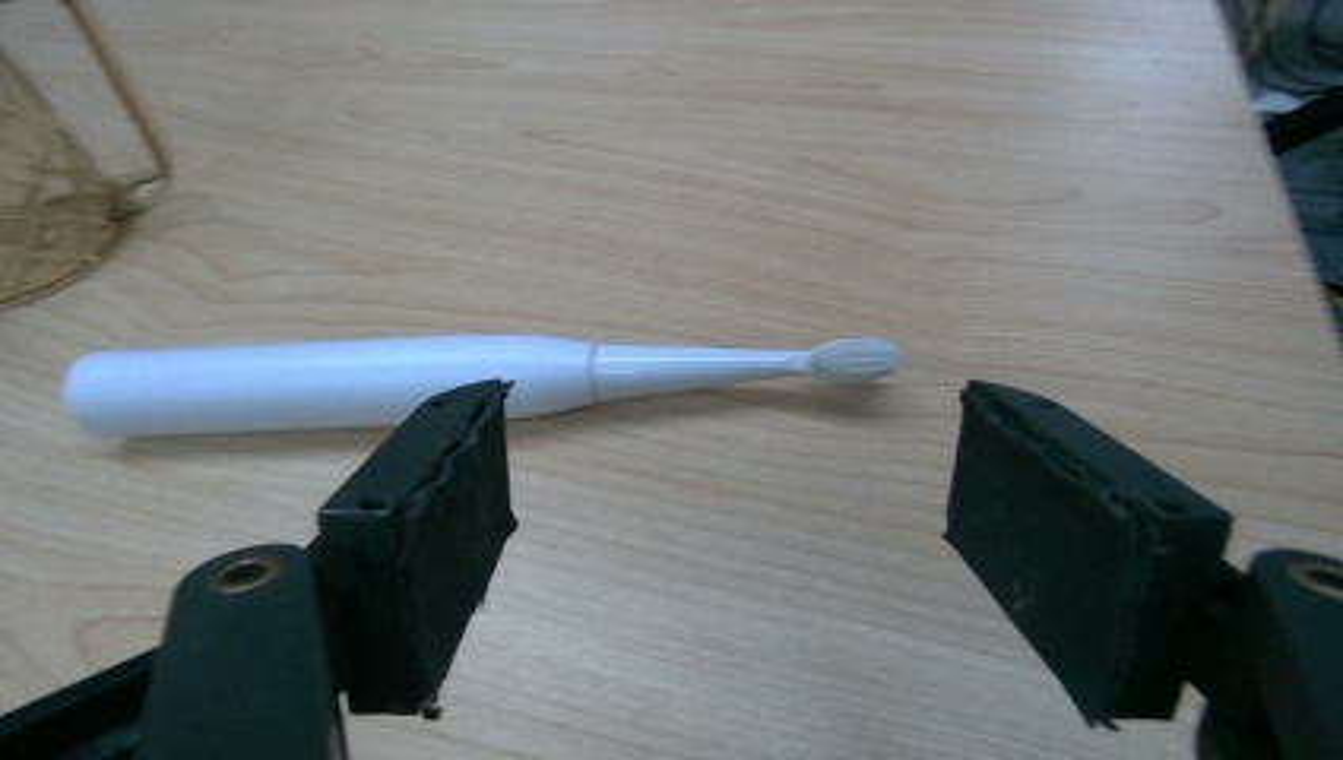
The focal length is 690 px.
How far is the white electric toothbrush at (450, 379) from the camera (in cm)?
19.0
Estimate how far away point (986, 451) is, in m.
0.088
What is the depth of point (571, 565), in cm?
16.9
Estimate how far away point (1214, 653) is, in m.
0.065
